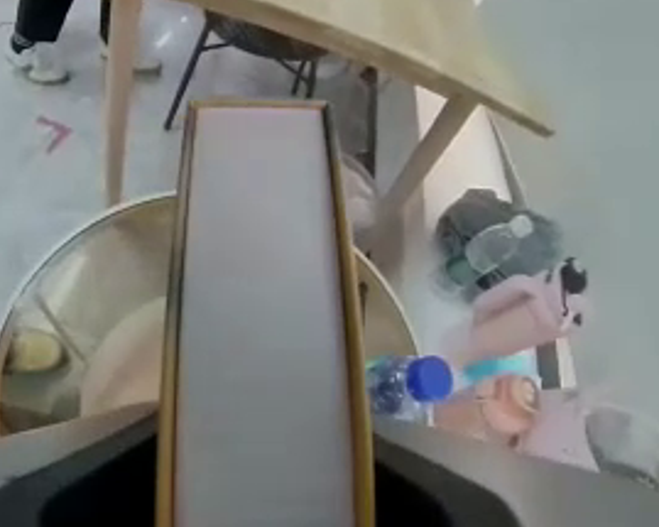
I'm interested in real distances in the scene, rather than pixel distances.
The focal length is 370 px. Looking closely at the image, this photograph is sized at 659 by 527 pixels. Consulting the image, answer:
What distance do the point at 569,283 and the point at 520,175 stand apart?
47.1 cm

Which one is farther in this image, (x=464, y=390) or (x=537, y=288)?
(x=464, y=390)

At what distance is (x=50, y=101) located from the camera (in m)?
0.917

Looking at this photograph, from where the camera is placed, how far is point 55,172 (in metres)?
0.850

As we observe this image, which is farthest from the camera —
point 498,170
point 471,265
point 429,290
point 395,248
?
point 498,170

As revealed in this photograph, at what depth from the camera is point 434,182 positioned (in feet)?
2.878

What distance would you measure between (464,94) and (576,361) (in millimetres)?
503

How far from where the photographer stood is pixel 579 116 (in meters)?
0.721

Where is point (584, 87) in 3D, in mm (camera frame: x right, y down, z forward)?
(576, -368, 711)

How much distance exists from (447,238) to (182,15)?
1.484 m

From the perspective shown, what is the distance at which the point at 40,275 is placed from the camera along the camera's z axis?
381 mm

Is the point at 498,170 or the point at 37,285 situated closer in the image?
the point at 37,285

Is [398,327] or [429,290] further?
[429,290]

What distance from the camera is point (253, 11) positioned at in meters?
0.377

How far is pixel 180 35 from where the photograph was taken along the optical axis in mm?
1288

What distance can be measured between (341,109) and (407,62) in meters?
1.123

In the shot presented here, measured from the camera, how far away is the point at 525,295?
1.644ft

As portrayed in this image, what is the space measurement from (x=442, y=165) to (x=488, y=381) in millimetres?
587

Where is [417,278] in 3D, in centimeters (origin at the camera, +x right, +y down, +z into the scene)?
(17.9, 3.1, 76.2)

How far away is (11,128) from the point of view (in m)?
0.826

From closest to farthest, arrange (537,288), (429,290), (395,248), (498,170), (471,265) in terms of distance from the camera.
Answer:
(537,288), (471,265), (429,290), (395,248), (498,170)

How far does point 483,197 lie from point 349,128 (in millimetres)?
829

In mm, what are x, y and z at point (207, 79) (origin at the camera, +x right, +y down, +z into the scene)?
(-444, -693, 1235)
